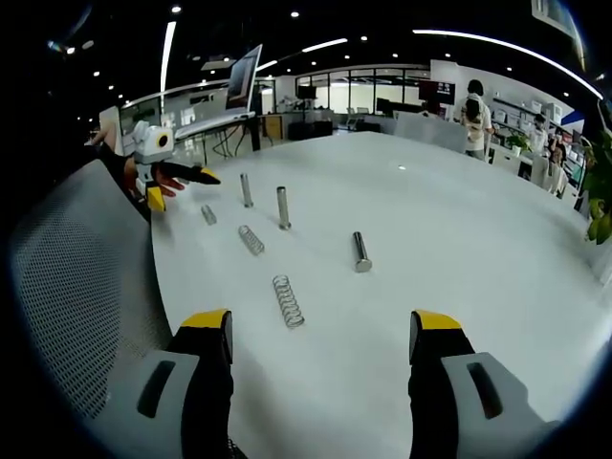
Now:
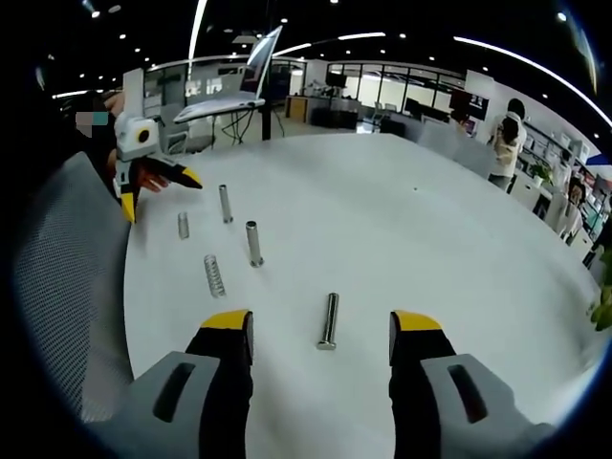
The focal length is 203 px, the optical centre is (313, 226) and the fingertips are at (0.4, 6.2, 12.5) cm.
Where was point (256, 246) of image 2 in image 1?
[286, 208]
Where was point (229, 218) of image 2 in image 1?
[249, 203]
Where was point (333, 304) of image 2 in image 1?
[358, 241]
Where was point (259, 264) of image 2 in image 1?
[288, 227]
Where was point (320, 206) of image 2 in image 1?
[324, 187]
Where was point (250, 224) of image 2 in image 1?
[280, 188]
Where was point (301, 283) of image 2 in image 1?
[327, 235]
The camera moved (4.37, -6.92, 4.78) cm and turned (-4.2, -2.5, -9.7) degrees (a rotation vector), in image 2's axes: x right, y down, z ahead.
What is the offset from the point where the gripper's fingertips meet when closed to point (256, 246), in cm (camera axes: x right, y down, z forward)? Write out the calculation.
Match in image 1: (286, 208)
Lens distortion: small
Without the rotation = (286, 208) rotated by (4.2, 2.5, 9.7) degrees = (299, 189)
Disparity in y = 189 - 246 = -57 px
Pixels from centre = 189 - 226 = -37 px
Depth = (focal length * move down - pixels from centre * move ahead) / disparity = (203 * (-6.92) - (-37) * 4.78) / (-57) = (-1404.76 - (-176.86)) / (-57) = -1227.9 / (-57) = 21.5 cm
Right of the camera: about -6.2 cm
Down from the camera: about 2.2 cm
Offset = (right, down, depth) - fingertips = (-6.2, 2.2, 21.5) - (0.4, 6.2, 12.5) = (-6.6, -4.0, 9.0) cm
Between the fingers? no
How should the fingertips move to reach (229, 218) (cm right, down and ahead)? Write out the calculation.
Match in image 1: (249, 203)
Lens distortion: small
Without the rotation = (249, 203) rotated by (4.2, 2.5, 9.7) degrees = (264, 178)
Disparity in y = 178 - 218 = -40 px
Pixels from centre = 178 - 226 = -48 px
Depth = (focal length * move down - pixels from centre * move ahead) / disparity = (203 * (-6.92) - (-48) * 4.78) / (-40) = (-1404.76 - (-229.44)) / (-40) = -1175.32 / (-40) = 29.4 cm
Right of the camera: about -13.1 cm
Down from the camera: about -1.2 cm
Offset = (right, down, depth) - fingertips = (-13.1, -1.2, 29.4) - (0.4, 6.2, 12.5) = (-13.5, -7.4, 16.9) cm
Between the fingers? no
